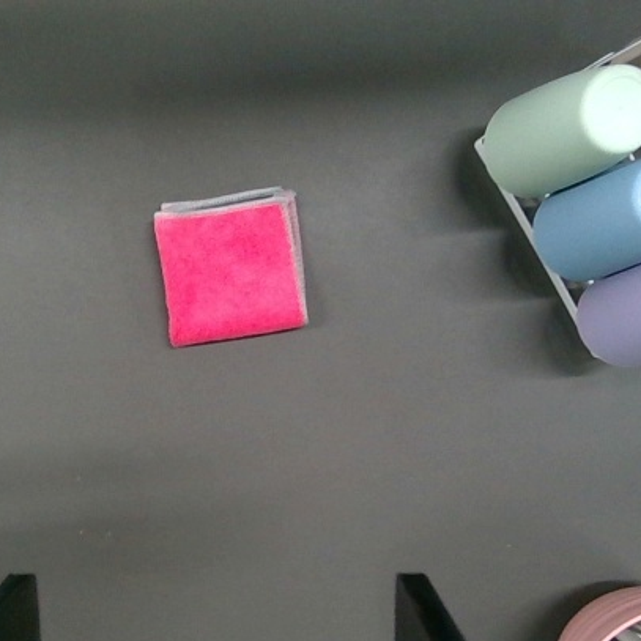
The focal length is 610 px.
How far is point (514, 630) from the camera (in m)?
0.59
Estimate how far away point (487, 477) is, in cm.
57.0
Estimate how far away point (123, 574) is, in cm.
59.0
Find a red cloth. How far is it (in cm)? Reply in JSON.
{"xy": [232, 266], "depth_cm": 52.6}
